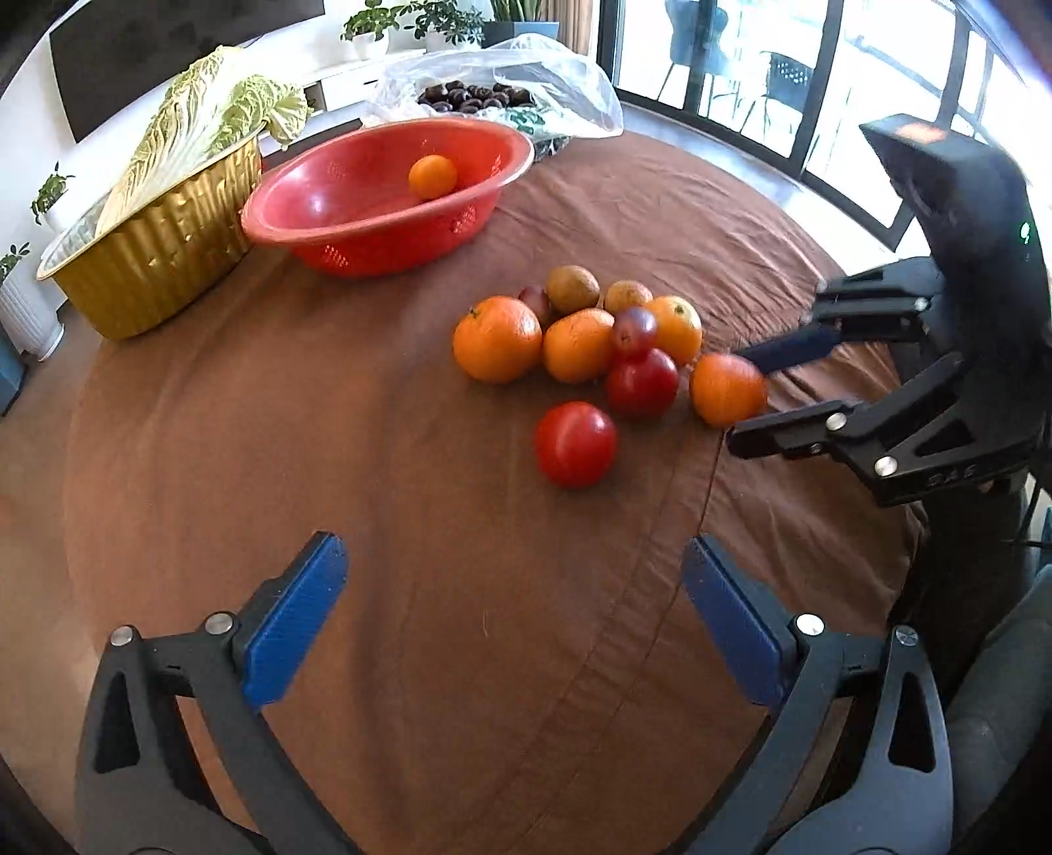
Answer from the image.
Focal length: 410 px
closer one? the lone tomato / the red basin
Use a full sentence.
=> Between the lone tomato and the red basin, the lens is nearest to the lone tomato.
Can you estimate how wide the lone tomato actually is? Use a full sentence.
=> The physical width of the lone tomato comes out to 3.2 cm.
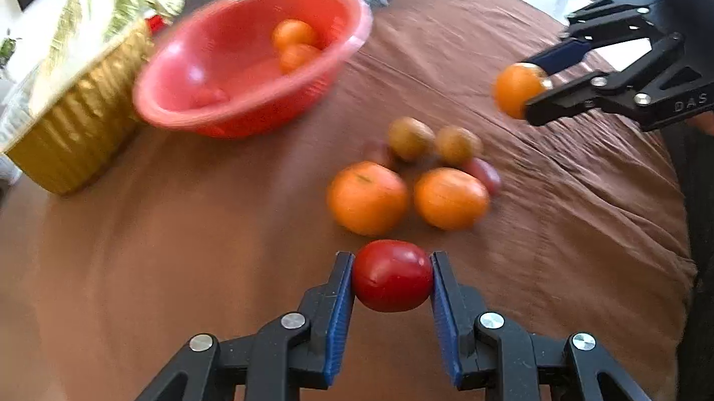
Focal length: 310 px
Can you estimate how wide the red tomato actually is? Use a full sentence.
=> The physical width of the red tomato comes out to 2.9 cm.
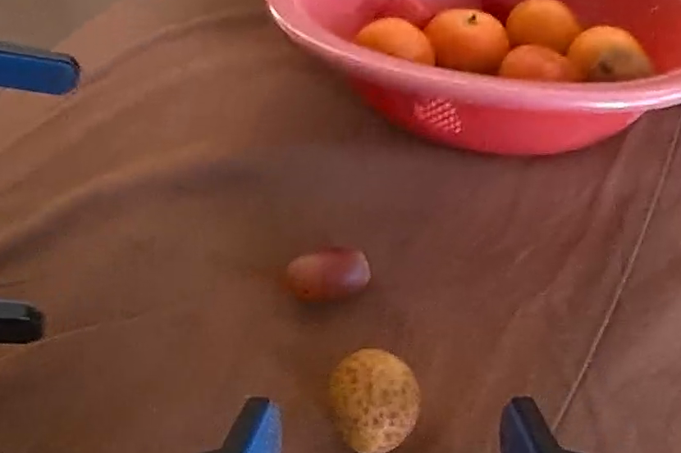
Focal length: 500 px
Can you estimate how wide the small red oval fruit at (327,274) actually is? Use a full sentence.
=> The physical width of the small red oval fruit at (327,274) comes out to 1.7 cm.
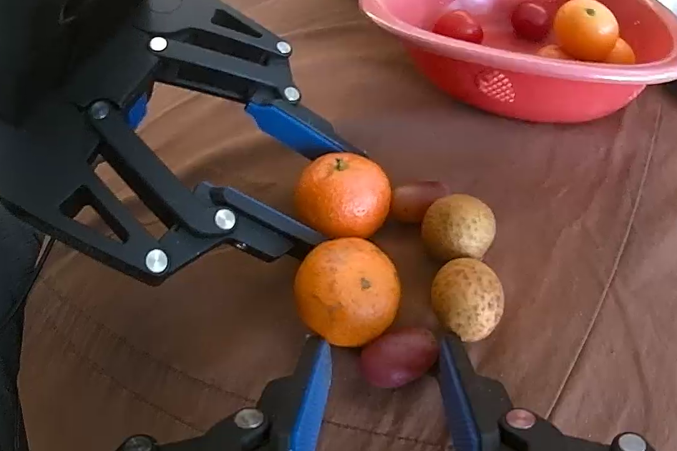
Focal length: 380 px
Can you estimate how wide the small red fruit actually is? Use a full sentence.
=> The physical width of the small red fruit comes out to 1.8 cm.
